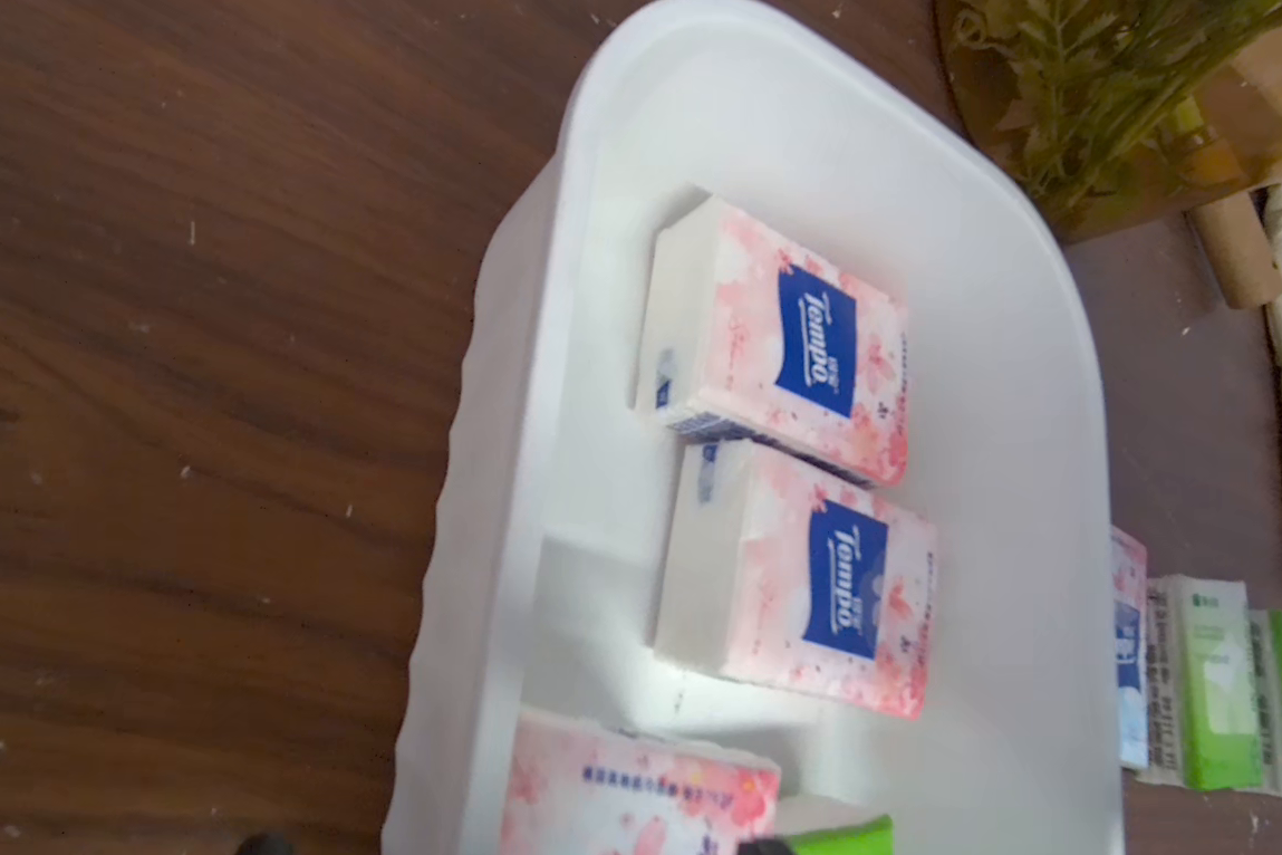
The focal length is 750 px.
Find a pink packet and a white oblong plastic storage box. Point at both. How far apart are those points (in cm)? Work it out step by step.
Pink packet: at (797, 582), depth ≈ 18.1 cm
White oblong plastic storage box: at (723, 103), depth ≈ 17.0 cm
Difference across the image ≈ 10.6 cm
Depth difference = 18.1 - 17.0 = 1.1 cm
Total distance = sqrt(difference across the image^2 + depth difference^2) = sqrt(10.6^2 + 1.1^2) = 10.7 cm
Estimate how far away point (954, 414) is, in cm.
21.0
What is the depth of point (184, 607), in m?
0.144
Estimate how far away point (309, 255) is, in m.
0.166
